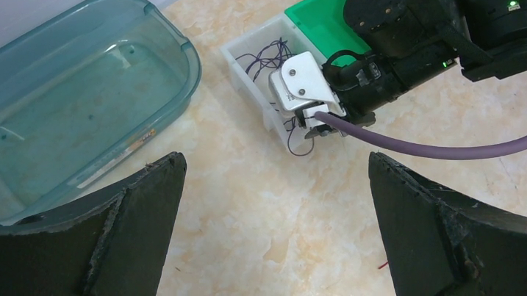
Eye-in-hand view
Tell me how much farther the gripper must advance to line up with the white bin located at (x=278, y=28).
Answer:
352 mm
